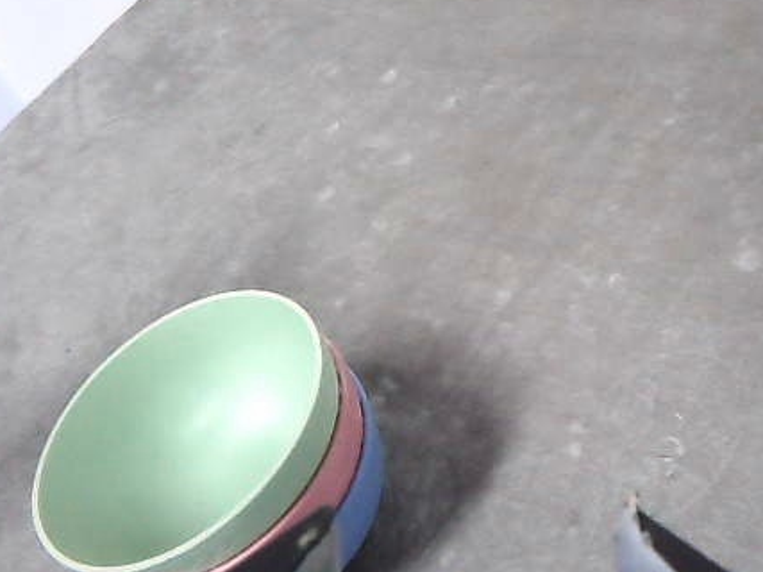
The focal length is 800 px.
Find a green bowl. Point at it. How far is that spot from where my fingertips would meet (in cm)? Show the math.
Where the fingertips would meet: at (478, 526), depth ≈ 13.4 cm
Green bowl: at (188, 444), depth ≈ 44.3 cm
Ahead = object depth - fingertip depth = 44.3 - 13.4 = 30.9 cm
Right of the fingertips ≈ -15.9 cm
Down from the fingertips ≈ 1.4 cm
Distance = √(ahead² + right² + down²) = √(30.9² + (-15.9)² + 1.4²) = 34.8 cm
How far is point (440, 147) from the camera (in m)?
0.618
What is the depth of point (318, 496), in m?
0.350
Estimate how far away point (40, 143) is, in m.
0.805
